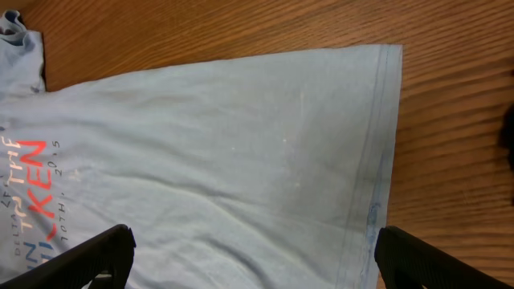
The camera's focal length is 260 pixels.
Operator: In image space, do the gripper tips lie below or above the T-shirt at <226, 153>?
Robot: below
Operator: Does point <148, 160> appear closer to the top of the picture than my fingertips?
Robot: yes
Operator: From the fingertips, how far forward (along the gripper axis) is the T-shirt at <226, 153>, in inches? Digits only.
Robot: 6.9
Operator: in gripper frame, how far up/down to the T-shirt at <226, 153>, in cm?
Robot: 5.4 down
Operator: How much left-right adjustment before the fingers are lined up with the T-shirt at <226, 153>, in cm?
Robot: 3.2 to the left
